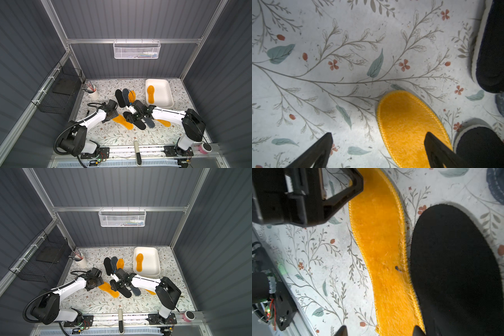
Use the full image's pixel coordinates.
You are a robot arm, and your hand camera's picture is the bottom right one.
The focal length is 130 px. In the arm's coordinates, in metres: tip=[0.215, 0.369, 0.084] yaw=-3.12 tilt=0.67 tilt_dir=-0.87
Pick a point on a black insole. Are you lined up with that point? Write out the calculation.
Black insole: pixel (458, 276)
Spot straight below the gripper: (407, 307)
Error right in the picture ≈ 0.054 m
Error up in the picture ≈ 0.038 m
Picture right, in the arm's axes = (cos(yaw), sin(yaw)) = (cos(-3.12), sin(-3.12)) = (-1.000, -0.022)
Picture up, in the arm's axes = (-sin(yaw), cos(yaw)) = (0.022, -1.000)
Move = error right · picture right + error up · picture up = 0.054 · (-1.000, -0.022) + 0.038 · (0.022, -1.000) = (-0.053, -0.039) m
New position = tip + move = (0.215, 0.369) + (-0.053, -0.039) = (0.162, 0.330) m
Distance to move = √((-0.053)² + (-0.039)²) = 0.066 m
Lined up (within 0.02 m)? 0.066 ≥ 0.02, so no
